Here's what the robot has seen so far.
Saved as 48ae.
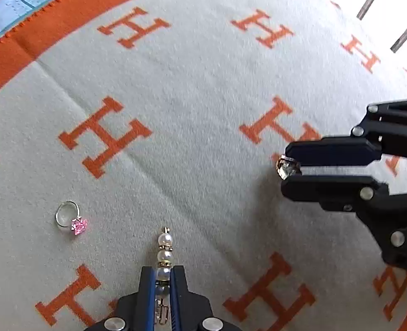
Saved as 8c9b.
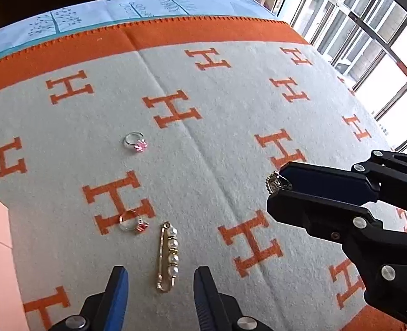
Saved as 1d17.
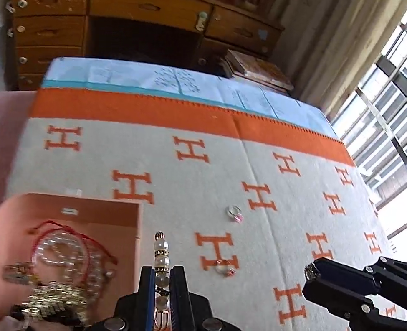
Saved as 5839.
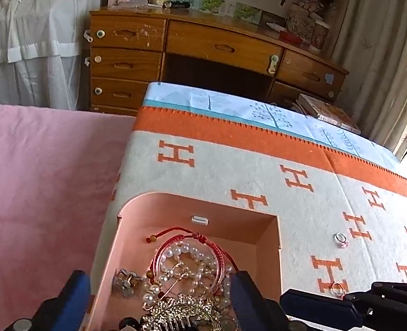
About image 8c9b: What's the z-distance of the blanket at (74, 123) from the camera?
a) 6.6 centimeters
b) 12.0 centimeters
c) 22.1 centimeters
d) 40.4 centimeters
c)
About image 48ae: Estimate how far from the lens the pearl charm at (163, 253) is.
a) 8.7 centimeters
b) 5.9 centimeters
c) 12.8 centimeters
c)
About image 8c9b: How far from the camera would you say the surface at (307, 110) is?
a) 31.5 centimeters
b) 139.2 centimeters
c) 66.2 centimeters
a)
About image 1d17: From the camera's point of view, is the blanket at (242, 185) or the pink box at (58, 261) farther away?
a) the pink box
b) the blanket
b)
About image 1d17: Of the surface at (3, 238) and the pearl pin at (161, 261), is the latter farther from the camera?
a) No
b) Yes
a)
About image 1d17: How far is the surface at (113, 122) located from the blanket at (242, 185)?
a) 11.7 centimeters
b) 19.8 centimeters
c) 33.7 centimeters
b)
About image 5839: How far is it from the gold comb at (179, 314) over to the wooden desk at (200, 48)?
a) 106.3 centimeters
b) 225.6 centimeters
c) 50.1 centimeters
a)
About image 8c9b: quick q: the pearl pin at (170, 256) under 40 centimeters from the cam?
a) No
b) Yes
b)
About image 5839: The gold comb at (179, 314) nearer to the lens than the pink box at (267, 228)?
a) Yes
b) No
a)
